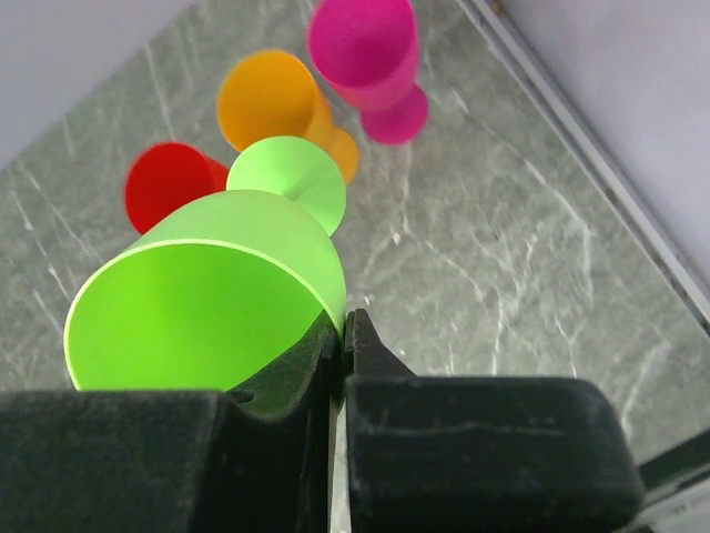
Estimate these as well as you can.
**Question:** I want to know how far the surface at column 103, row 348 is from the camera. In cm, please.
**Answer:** 13.8 cm

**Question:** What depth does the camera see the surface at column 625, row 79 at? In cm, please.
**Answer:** 36.9 cm

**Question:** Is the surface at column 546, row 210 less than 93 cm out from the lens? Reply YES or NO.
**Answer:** YES

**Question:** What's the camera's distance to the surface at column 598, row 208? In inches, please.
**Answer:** 17.1 in

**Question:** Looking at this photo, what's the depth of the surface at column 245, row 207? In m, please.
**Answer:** 0.138 m

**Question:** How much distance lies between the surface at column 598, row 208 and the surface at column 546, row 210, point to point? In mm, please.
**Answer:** 50 mm

